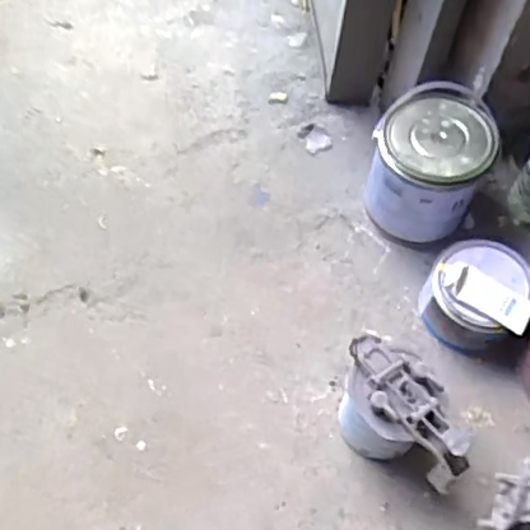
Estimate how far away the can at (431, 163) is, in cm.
106.9
